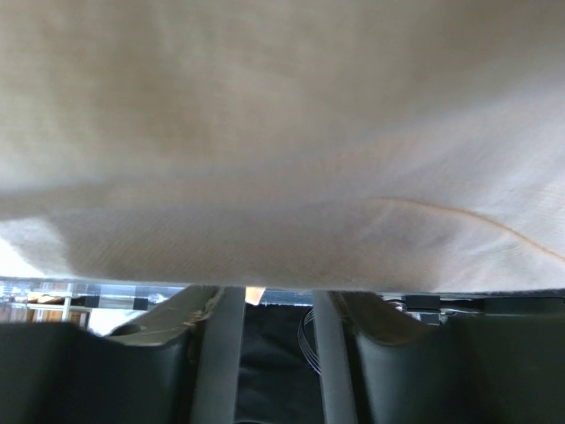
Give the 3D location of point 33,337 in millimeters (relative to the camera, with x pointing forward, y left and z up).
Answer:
(34, 22, -11)

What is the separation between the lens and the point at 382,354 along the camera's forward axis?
4.2cm

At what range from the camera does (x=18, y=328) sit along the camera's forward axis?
3.4 cm

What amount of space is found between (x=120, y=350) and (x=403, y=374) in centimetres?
2.7

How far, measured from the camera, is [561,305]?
16.8cm

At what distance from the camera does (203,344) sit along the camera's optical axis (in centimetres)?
5.8

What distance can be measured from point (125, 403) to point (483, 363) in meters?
0.033

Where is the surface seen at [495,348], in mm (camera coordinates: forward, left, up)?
(33, -18, -12)

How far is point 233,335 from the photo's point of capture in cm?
8.2

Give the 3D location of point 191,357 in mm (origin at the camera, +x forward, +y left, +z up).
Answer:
(50, 12, -19)

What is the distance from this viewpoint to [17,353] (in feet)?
0.107

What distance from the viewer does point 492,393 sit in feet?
0.100

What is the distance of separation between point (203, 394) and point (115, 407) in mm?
27

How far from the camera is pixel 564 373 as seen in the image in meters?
0.031

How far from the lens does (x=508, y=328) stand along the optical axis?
0.034 metres
